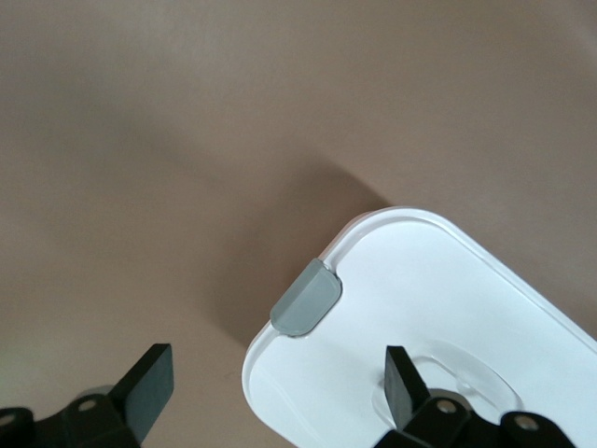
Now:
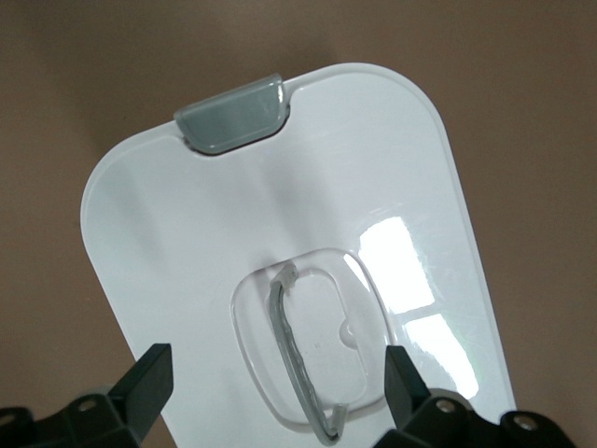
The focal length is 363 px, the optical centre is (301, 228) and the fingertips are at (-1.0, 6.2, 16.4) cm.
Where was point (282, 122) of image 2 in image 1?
[339, 288]
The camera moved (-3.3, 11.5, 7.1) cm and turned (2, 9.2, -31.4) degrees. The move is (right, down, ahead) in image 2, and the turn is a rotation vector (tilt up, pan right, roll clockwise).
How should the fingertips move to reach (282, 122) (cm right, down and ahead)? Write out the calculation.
Match in image 1: (339, 288)
Lens distortion: small
Without the rotation = (339, 288) rotated by (-2, -9.2, 31.4) degrees = (243, 296)
Parallax in y = 296 - 122 = 174 px
Pixels from centre = 296 - 228 = 68 px
Depth = (focal length * move down - pixels from centre * move ahead) / parallax = (363 * 11.5 - 68 * 7.1) / 174 = (4174.5 - 482.8) / 174 = 3691.7 / 174 = 21.2 cm
Right of the camera = (x - centre x) * depth / focal length = (282 - 301) * 21.2 / 363 = -1.1 cm
Down from the camera = (y - centre y) * depth / focal length = (122 - 228) * 21.2 / 363 = -6.2 cm
Offset = (right, down, depth) - fingertips = (-1.1, -6.2, 21.2) - (-1.0, 6.2, 16.4) = (-0.1, -12.4, 4.8) cm
Between the fingers? no
